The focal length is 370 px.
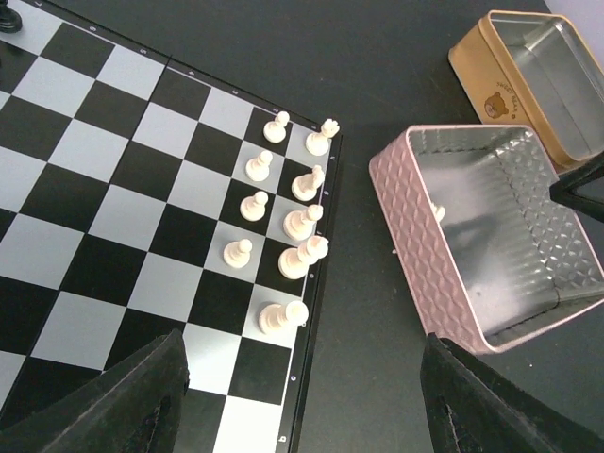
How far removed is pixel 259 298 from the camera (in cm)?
22.1

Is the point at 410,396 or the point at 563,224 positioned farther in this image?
the point at 563,224

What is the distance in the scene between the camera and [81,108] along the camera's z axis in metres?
0.216

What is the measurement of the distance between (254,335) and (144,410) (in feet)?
0.468

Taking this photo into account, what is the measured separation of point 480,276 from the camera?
0.325 m

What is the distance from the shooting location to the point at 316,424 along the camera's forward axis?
0.741 ft

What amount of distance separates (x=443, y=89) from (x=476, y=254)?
186 millimetres

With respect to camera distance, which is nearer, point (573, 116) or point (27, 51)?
point (27, 51)

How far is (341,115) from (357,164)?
0.157ft

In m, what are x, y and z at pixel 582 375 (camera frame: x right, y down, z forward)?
(0.258, 0.135, 0.337)

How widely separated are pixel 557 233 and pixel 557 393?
5.68 inches

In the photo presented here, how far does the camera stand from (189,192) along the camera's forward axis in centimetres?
22.5

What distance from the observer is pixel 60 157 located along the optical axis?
202 millimetres

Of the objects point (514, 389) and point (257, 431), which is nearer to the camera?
point (514, 389)

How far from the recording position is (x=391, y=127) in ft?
1.127

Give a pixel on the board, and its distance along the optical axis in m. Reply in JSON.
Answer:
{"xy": [113, 189], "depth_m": 0.208}

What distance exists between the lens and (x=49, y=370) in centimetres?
17.0

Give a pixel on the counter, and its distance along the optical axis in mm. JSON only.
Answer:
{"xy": [377, 75], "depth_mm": 360}

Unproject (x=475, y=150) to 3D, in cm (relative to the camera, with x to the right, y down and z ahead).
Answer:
(17.6, -8.0, 37.7)
